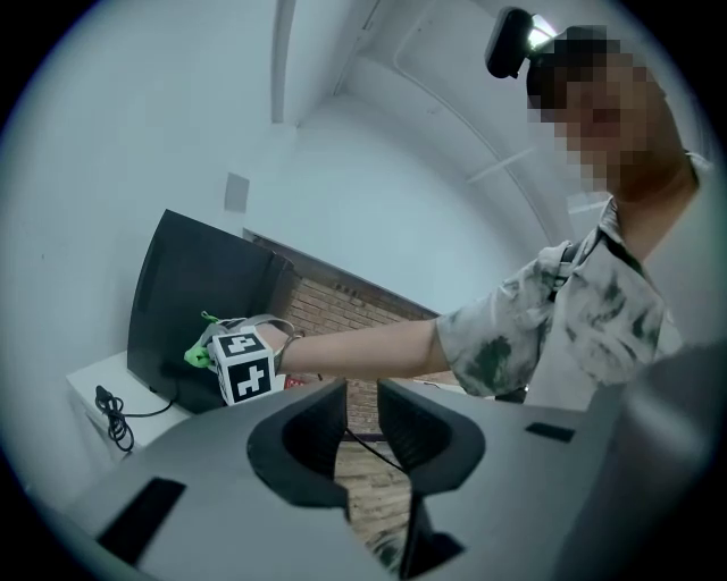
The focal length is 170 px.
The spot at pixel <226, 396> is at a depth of 15.1 cm.
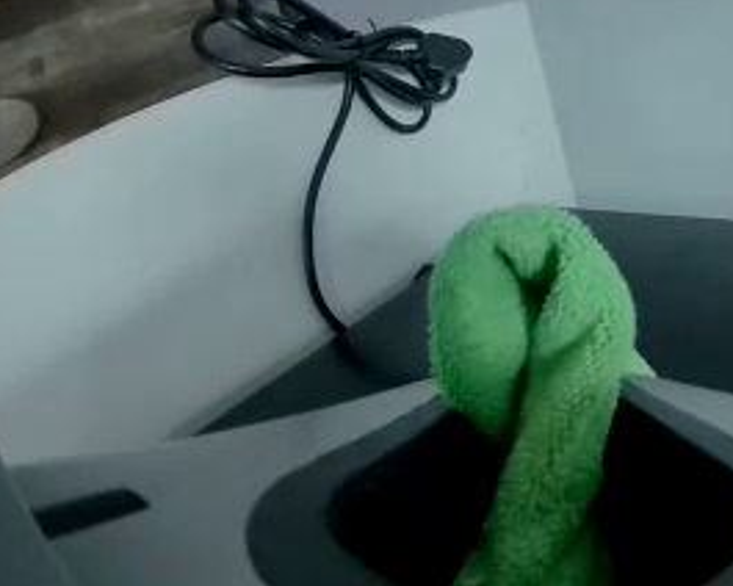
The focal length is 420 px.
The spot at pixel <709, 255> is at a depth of 17.7 cm.
